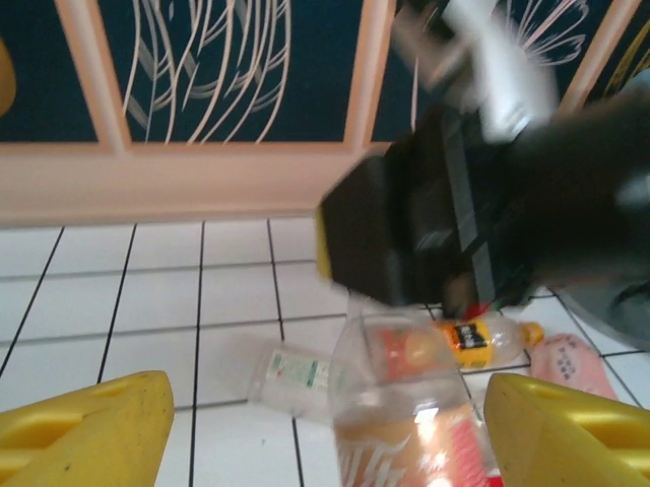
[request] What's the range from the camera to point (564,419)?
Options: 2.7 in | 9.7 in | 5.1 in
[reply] 2.7 in
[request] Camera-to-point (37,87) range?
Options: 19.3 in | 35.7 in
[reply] 19.3 in
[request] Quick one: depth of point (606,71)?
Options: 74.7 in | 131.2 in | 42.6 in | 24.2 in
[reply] 24.2 in
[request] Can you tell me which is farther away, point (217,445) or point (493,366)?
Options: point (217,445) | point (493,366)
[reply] point (493,366)
